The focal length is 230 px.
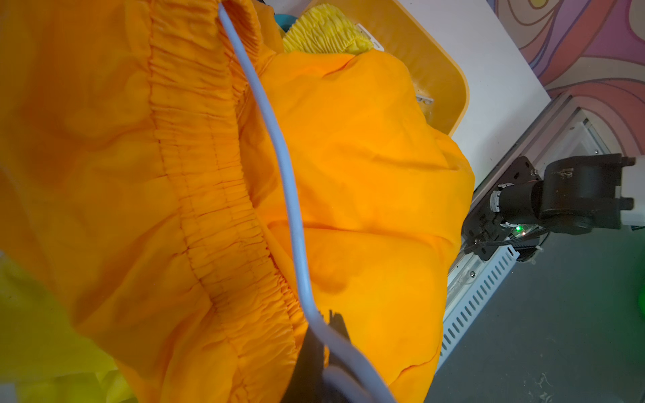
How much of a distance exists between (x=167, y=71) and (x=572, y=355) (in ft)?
2.20

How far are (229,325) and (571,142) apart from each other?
67.3 cm

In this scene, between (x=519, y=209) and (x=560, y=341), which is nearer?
(x=519, y=209)

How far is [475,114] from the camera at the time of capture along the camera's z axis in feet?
1.35

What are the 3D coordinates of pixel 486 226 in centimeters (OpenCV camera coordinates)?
(26.5, 4.4, 36.9)

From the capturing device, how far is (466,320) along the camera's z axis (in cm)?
35.8

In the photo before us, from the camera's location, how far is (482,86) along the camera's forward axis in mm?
421

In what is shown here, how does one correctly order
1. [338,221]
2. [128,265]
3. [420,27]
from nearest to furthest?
[128,265]
[338,221]
[420,27]

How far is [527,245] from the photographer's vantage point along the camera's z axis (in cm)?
40.1

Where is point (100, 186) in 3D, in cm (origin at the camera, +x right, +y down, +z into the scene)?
(-9.7, -0.5, 9.8)

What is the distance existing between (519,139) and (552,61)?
0.19 meters

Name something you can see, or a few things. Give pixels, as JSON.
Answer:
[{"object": "pale blue wire hanger", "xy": [290, 194]}]

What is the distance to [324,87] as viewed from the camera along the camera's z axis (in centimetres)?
15.2

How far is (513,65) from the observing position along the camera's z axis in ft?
1.46

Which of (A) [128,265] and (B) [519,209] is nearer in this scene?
(A) [128,265]

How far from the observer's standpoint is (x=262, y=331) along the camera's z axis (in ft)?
0.36

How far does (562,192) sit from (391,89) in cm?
27.3

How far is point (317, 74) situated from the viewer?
6.09 inches
